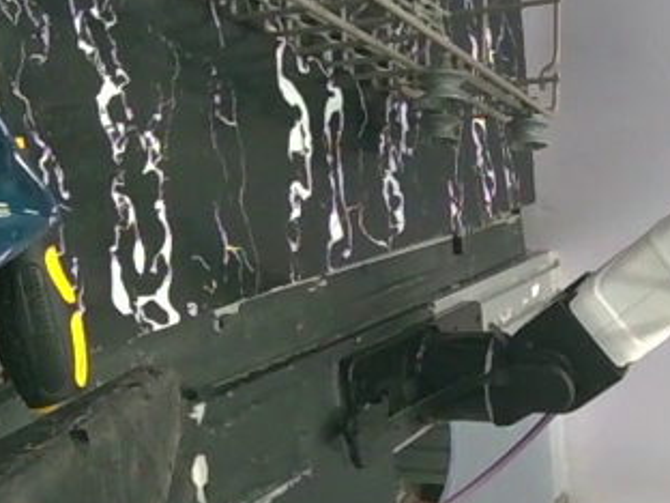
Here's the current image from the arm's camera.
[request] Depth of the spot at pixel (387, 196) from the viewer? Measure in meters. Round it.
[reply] 0.63 m
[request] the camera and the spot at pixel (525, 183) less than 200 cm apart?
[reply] yes
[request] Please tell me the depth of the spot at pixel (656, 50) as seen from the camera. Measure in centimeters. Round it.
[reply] 79 cm
